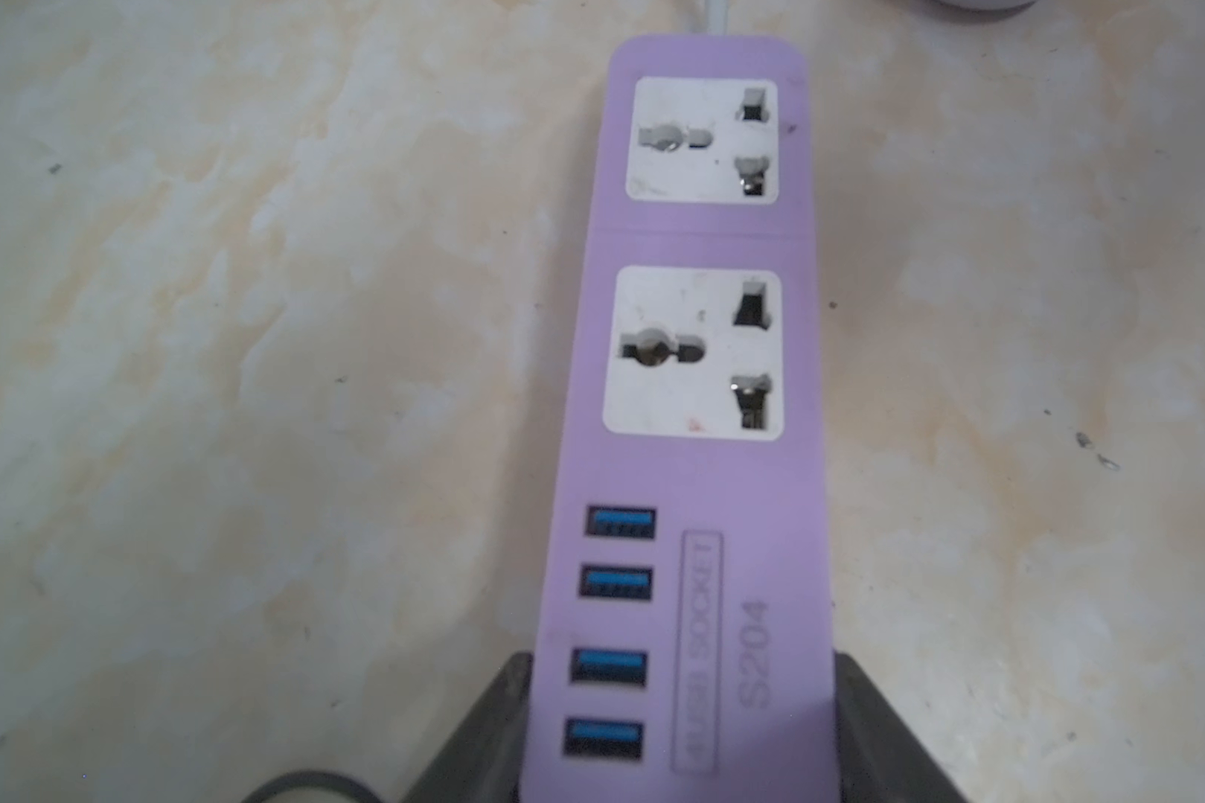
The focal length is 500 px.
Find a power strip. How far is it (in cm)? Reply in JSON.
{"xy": [684, 686], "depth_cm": 7.6}
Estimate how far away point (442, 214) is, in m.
0.13
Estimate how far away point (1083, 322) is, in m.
0.13
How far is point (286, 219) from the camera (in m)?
0.13
